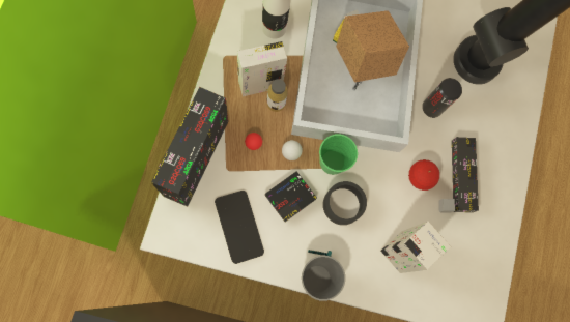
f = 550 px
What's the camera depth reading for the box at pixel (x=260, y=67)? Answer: 1.16 m
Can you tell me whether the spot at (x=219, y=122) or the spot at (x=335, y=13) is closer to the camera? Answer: The spot at (x=219, y=122)
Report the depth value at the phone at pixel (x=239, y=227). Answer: 1.22 m
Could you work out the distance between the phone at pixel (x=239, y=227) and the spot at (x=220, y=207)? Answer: 0.06 m
